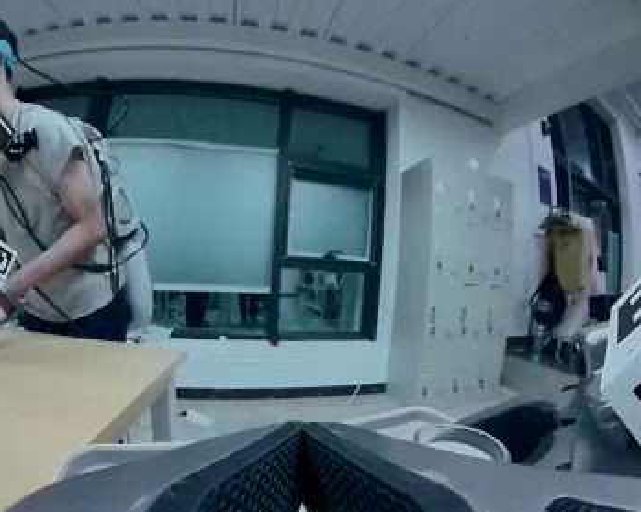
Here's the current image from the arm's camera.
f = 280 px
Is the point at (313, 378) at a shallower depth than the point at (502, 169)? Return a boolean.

true

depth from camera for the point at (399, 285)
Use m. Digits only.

2.15

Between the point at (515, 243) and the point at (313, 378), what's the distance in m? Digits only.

2.48

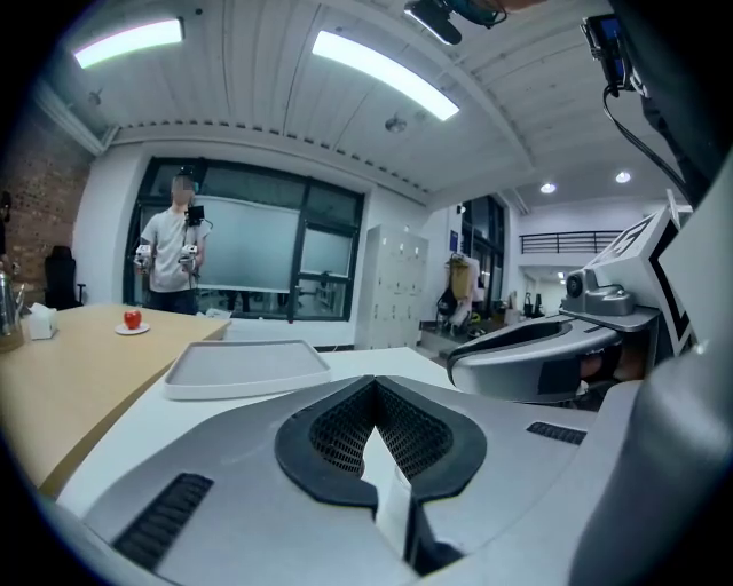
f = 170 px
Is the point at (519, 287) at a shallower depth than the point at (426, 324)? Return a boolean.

false

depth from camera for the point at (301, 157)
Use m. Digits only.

1.92

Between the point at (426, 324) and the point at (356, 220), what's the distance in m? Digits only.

2.34

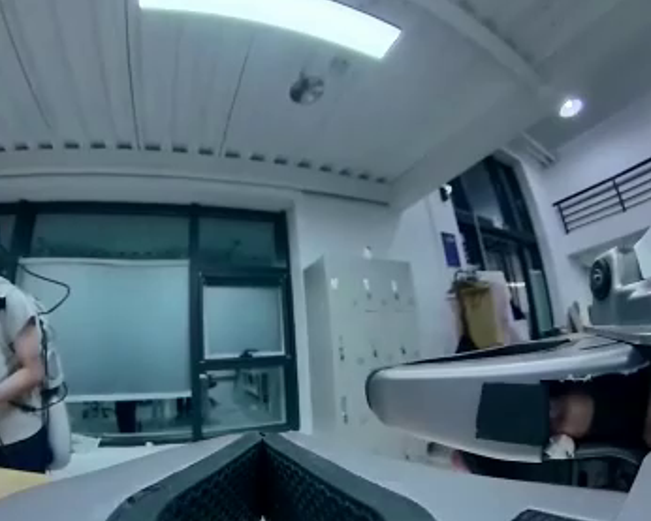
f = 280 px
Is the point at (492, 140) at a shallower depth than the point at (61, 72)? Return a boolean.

false

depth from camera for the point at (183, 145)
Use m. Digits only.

2.18

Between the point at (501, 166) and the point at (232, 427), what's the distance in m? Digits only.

7.36

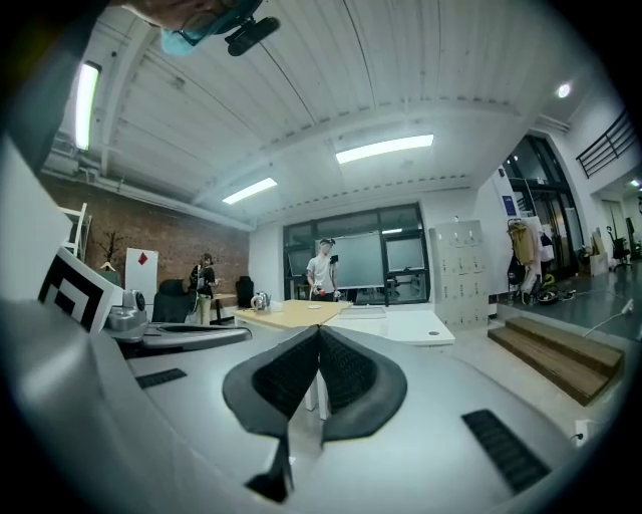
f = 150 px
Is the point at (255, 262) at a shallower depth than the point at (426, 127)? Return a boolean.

false

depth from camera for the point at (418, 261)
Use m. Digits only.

2.95

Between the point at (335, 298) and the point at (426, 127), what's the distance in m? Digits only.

2.74

